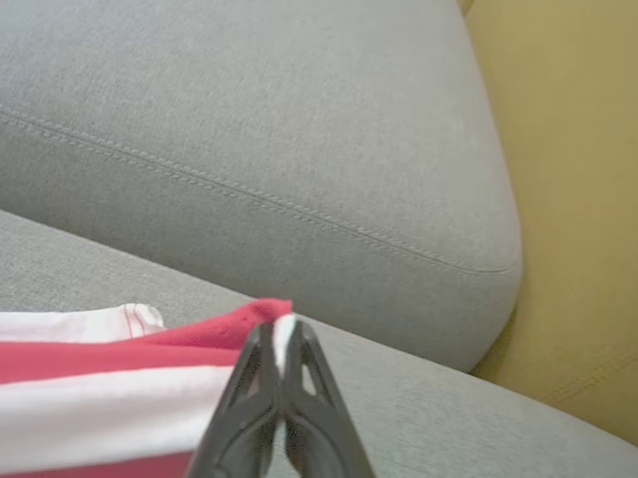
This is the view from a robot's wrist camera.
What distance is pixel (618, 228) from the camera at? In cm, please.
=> 39.9 cm.
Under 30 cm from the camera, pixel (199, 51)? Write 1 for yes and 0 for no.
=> 0
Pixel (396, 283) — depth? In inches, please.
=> 16.2 in.
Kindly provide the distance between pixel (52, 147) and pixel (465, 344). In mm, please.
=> 400 mm.
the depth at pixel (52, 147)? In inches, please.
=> 13.7 in.
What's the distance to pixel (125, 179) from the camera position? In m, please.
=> 0.360 m.
